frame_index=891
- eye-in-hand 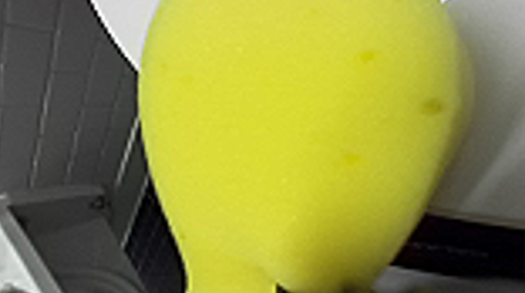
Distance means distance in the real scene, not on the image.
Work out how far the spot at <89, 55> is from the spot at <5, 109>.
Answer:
19.4 cm
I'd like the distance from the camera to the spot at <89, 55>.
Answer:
63.6 cm
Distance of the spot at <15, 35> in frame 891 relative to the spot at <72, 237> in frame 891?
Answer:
53.7 cm
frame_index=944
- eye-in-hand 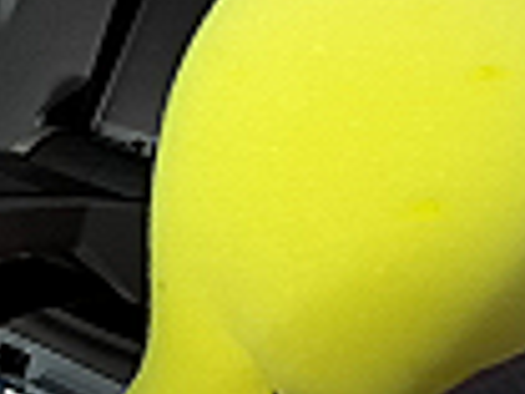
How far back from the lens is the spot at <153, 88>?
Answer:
49.0 cm
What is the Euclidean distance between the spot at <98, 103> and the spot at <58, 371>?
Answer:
28.9 cm
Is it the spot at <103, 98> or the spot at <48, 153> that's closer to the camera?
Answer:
The spot at <48, 153>
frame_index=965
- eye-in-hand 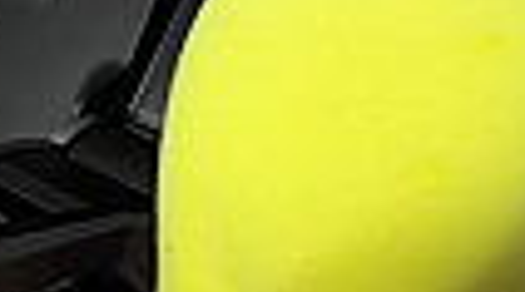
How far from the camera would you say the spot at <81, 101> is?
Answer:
42.4 cm
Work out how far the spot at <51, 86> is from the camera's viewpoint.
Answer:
48.2 cm
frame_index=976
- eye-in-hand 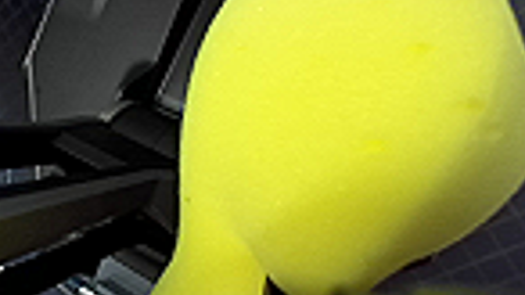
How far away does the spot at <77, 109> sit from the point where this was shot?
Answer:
46.7 cm
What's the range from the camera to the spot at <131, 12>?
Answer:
46.3 cm
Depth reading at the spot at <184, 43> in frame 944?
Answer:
48.4 cm
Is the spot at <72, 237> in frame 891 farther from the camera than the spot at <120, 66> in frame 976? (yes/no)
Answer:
Yes
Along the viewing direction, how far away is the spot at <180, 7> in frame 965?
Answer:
50.2 cm
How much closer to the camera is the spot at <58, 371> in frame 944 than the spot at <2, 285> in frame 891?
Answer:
18.4 cm
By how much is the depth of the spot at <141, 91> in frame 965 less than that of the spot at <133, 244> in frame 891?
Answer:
59.0 cm
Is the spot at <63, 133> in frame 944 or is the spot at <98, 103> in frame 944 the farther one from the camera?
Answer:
The spot at <98, 103> in frame 944
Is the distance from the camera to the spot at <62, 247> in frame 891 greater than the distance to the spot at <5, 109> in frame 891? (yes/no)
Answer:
Yes
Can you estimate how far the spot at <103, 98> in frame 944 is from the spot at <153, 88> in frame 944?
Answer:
5.9 cm
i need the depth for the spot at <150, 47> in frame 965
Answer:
48.6 cm
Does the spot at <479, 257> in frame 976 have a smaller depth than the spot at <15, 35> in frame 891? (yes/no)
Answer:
No
